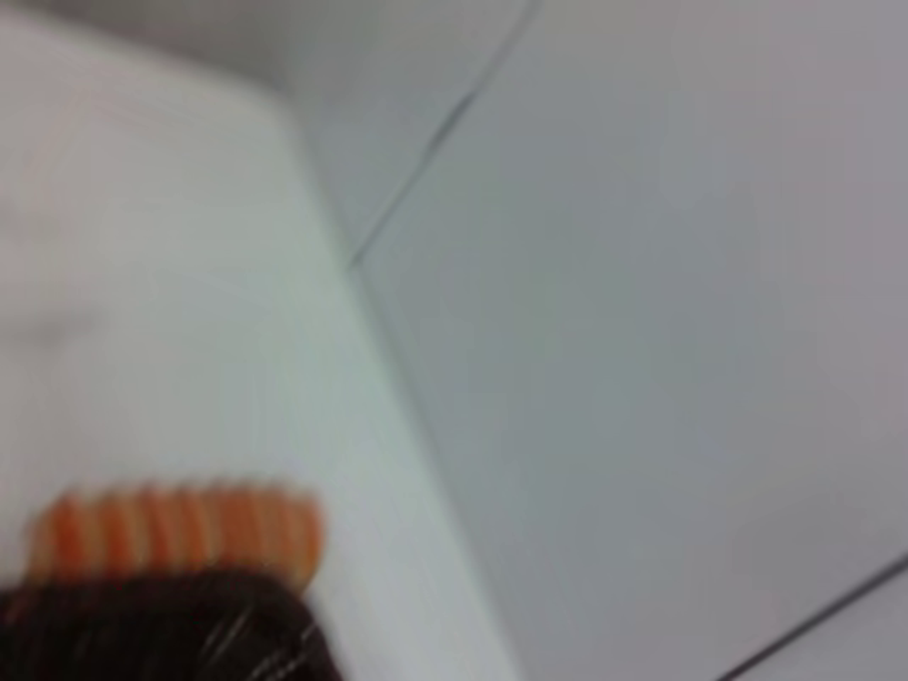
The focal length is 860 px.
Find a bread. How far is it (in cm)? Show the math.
Location: (178, 529)
Opposite edges: (30, 527), (322, 539)
Size in the image = √((322 − 30)² + (539 − 527)²) = 292 px
True size ≈ 14.3 cm
Depth = focal length × true size ÷ size in the image = 860 × 14.3 ÷ 292 = 42.1 cm
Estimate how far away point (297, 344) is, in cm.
62.9
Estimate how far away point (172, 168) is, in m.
0.658
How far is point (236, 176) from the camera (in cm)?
69.6
